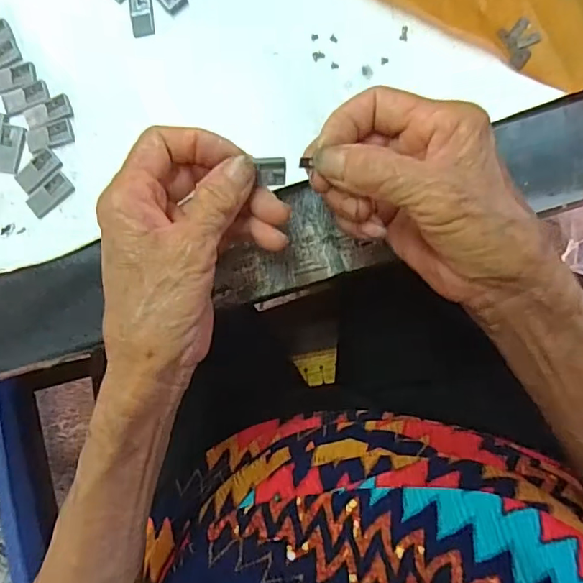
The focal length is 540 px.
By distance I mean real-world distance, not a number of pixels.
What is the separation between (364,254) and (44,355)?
0.19m

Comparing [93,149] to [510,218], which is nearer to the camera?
[510,218]

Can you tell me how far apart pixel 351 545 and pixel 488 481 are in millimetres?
74

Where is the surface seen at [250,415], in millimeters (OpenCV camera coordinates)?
(-34, 100, 436)

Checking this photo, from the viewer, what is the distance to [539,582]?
0.748ft

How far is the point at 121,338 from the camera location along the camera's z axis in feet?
0.70

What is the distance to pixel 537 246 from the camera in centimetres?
22.3

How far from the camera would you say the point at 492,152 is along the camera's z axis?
230 millimetres

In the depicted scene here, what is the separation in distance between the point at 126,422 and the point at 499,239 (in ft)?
0.55

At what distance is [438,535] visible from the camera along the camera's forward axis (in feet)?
0.81

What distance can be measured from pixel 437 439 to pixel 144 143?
244 mm

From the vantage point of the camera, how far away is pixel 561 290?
0.23m

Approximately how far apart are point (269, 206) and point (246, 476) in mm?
182

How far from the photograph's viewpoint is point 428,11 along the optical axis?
0.31 m

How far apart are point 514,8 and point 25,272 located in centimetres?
31.3

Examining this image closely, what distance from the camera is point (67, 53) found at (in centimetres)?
30.8

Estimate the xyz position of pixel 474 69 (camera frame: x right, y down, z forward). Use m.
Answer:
(0.102, -0.125, 0.308)

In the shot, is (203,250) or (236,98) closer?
(203,250)

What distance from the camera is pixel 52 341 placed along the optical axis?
0.29 meters

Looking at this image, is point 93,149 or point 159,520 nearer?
point 93,149

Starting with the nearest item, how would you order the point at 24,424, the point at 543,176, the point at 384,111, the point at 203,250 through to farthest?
the point at 203,250 → the point at 384,111 → the point at 543,176 → the point at 24,424

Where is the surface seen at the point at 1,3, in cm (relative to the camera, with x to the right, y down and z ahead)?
(-17.7, -17.6, 31.2)

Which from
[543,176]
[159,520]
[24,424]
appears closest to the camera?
[543,176]
